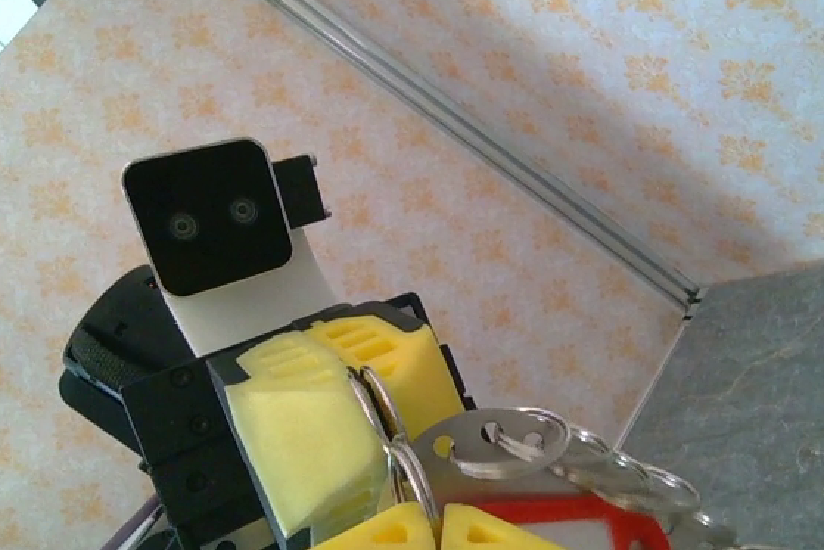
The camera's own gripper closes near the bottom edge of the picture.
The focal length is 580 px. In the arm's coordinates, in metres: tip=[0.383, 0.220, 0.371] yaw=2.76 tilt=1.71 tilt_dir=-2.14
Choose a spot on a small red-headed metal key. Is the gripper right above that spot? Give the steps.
Small red-headed metal key: at (585, 535)
Going straight down, the gripper lands: below the picture
Gap right in the picture ≈ 0.008 m
Gap up in the picture ≈ 0.016 m
Picture right, in the arm's axes = (cos(yaw), sin(yaw)) = (cos(2.76), sin(2.76)) = (-0.928, 0.372)
Picture up, in the arm's axes = (-sin(yaw), cos(yaw)) = (-0.372, -0.928)
Move = gap right · picture right + gap up · picture up = 0.008 · (-0.928, 0.372) + 0.016 · (-0.372, -0.928) = (-0.013, -0.012) m
Goal = tip + move = (0.383, 0.220) + (-0.013, -0.012) = (0.370, 0.208) m
Distance to move = √((-0.013)² + (-0.012)²) = 0.018 m
Lined up (within 0.02 m)? 0.018 < 0.02, so yes
